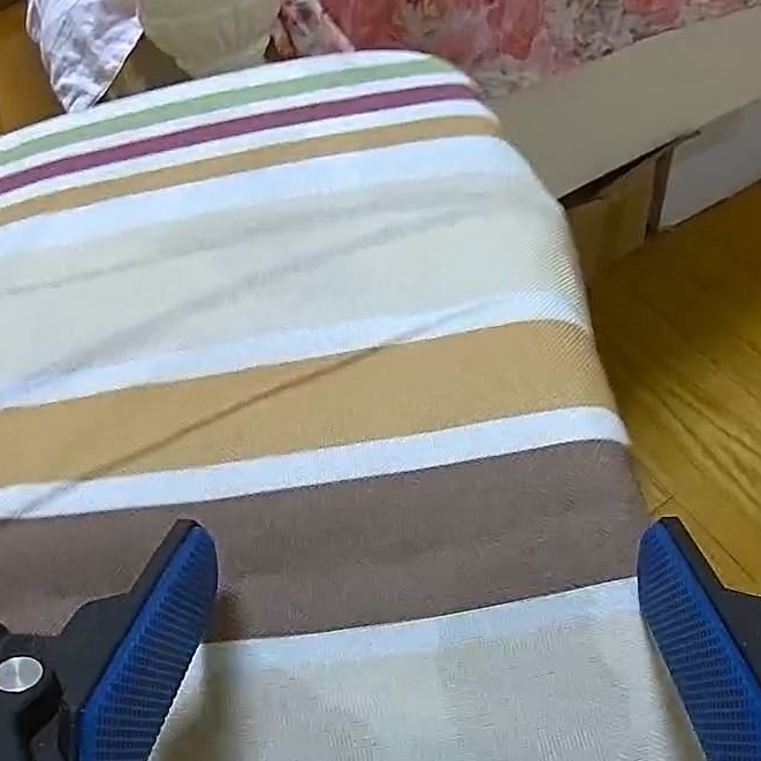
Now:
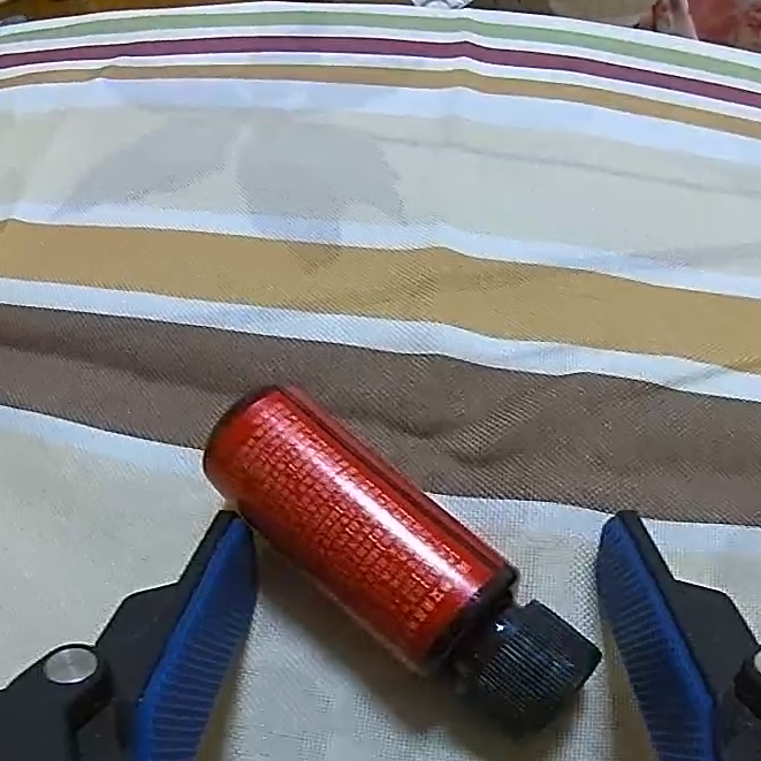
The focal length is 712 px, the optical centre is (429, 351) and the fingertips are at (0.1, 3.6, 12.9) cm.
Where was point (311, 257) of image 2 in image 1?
out of view
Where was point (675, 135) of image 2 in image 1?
[114, 219]
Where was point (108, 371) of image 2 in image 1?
out of view
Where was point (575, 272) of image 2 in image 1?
out of view
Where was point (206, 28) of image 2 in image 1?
out of view
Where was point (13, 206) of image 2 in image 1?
out of view
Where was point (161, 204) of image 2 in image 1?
out of view
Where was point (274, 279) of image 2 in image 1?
out of view
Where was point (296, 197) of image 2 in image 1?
out of view
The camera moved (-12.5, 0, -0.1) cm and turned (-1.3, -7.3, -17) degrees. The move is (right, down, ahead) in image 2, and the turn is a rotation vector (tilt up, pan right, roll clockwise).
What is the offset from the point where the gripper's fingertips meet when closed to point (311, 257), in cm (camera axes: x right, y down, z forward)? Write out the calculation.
In image 1: out of view, so can't triangulate
Depth by eye ≈ 16.5 cm
Right of the camera = (x − centre x) × depth / focal length = (311 − 429) × 16.5 / 712 = -2.7 cm
Down from the camera = (y − centre y) × depth / focal length = (257 − 351) × 16.5 / 712 = -2.2 cm
From the fingertips = (right, down, depth) − fingertips = (-2.7, -2.2, 16.5) − (0.1, 3.6, 12.9) = (-2.8, -5.8, 3.6) cm
Between the fingers? no
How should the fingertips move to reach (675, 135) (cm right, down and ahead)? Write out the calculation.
In image 1: (114, 219)
Lens distortion: too large to triangulate
Depth by eye ≈ 20.1 cm
Right of the camera ≈ 7.5 cm
Down from the camera ≈ -6.6 cm
From the fingertips = (right, down, depth) − fingertips = (7.5, -6.6, 20.1) − (0.1, 3.6, 12.9) = (7.4, -10.2, 7.2) cm
Between the fingers? no
